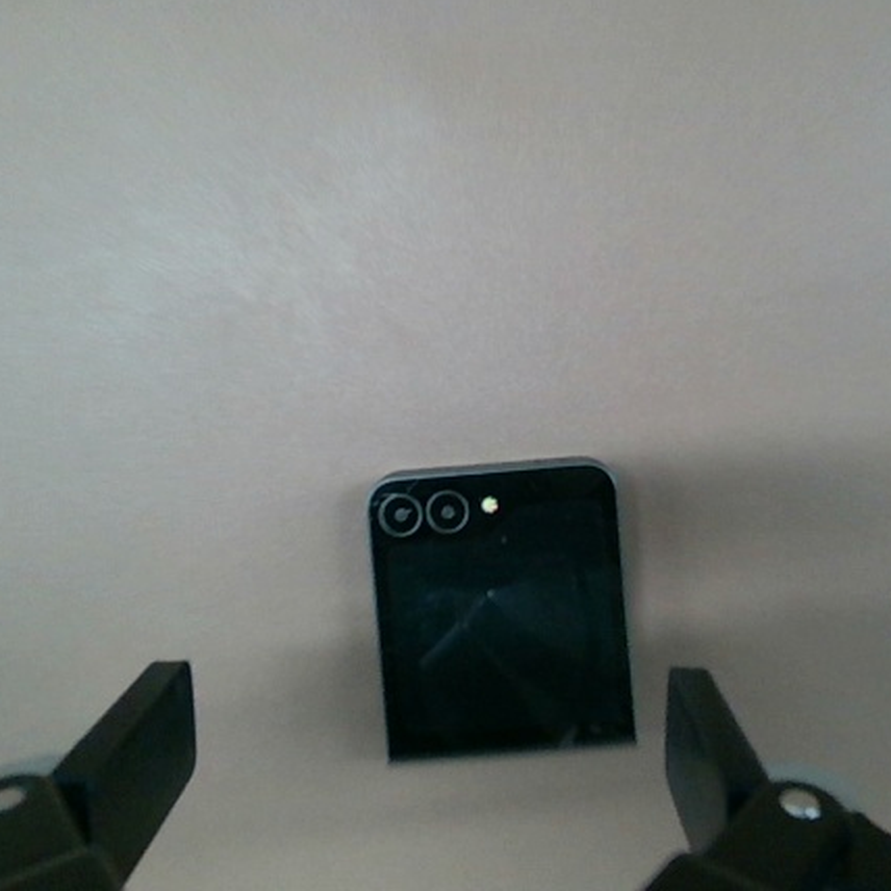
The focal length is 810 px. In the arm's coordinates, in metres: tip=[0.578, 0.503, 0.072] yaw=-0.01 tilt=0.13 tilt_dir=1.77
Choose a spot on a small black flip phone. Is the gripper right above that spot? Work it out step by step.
Small black flip phone: at (500, 611)
Where the gripper would land: (456, 606)
Error right in the image ≈ 0.012 m
Error up in the image ≈ -0.002 m
Image right, in the arm's axes = (cos(yaw), sin(yaw)) = (cos(-0.01), sin(-0.01)) = (1.000, -0.010)
Image up, in the arm's axes = (-sin(yaw), cos(yaw)) = (0.010, 1.000)
Move = error right * image right + error up * image up = 0.012 * (1.000, -0.010) + (-0.002) * (0.010, 1.000) = (0.012, -0.002) m
New position = tip + move = (0.578, 0.503) + (0.012, -0.002) = (0.590, 0.501) m
Distance to move = sqrt(0.012^2 + (-0.002)^2) = 0.012 m
Lined up (within 0.02 m)? 0.012 < 0.02, so yes
